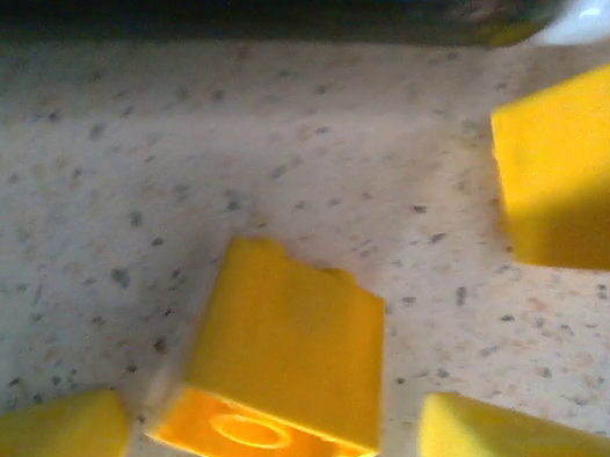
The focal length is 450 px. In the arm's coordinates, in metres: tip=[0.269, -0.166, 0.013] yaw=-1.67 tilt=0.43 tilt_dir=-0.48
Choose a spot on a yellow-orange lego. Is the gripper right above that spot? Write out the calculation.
Yellow-orange lego: at (277, 361)
Going straight down, the gripper lands at: (265, 415)
Offset right in the image ≈ -0.001 m
Offset up in the image ≈ 0.017 m
Image right, in the arm's axes = (cos(yaw), sin(yaw)) = (cos(-1.67), sin(-1.67)) = (-0.099, -0.995)
Image up, in the arm's axes = (-sin(yaw), cos(yaw)) = (0.995, -0.099)
Move = offset right * image right + offset up * image up = -0.001 * (-0.099, -0.995) + 0.017 * (0.995, -0.099) = (0.017, -0.001) m
Goal = tip + move = (0.269, -0.166) + (0.017, -0.001) = (0.286, -0.167) m
Distance to move = sqrt(0.017^2 + (-0.001)^2) = 0.017 m
Lined up (within 0.02 m)? 0.017 < 0.02, so yes
